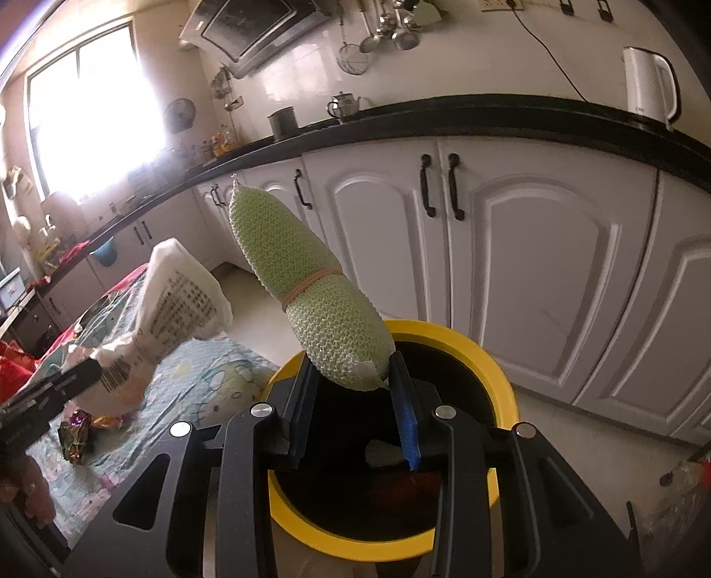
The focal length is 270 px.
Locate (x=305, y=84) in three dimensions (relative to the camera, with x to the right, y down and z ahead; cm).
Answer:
(-25.7, -110.6, 112.8)

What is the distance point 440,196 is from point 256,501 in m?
0.535

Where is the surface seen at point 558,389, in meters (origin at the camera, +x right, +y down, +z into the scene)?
(0.523, 0.248, 0.515)

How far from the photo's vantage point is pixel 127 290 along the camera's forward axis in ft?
1.760

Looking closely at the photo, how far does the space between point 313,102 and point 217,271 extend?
1.271m

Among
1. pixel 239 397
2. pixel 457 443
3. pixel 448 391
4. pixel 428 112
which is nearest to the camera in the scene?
pixel 457 443

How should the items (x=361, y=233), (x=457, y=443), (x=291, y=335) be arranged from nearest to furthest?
(x=457, y=443)
(x=361, y=233)
(x=291, y=335)

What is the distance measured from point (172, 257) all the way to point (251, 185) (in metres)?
0.910

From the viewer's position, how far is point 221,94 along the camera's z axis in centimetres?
157.2

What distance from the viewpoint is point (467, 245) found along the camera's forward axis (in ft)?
1.669

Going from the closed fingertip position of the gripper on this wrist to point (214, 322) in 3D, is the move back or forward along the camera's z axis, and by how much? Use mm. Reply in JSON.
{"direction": "forward", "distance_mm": 68}

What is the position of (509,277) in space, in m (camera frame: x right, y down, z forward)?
(0.310, -0.030, 0.480)

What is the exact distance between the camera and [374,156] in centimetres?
53.2

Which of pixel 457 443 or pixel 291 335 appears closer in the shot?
pixel 457 443

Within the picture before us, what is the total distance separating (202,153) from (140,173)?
55.5cm

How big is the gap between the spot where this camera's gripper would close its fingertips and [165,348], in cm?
14.7

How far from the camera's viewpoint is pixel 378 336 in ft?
0.351

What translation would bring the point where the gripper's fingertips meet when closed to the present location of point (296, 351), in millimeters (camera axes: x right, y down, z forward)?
(-236, 206, 968)

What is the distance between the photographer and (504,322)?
0.548 m

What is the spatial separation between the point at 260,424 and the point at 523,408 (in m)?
0.811

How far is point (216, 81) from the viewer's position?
4.968 feet

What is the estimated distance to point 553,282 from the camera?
1.342 ft

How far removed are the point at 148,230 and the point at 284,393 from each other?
71.31 inches

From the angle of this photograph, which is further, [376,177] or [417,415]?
[376,177]

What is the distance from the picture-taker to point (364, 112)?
1.011 m

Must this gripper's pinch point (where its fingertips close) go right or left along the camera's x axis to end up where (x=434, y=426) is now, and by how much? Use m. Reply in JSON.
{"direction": "right", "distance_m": 0.023}

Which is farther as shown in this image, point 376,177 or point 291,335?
point 291,335
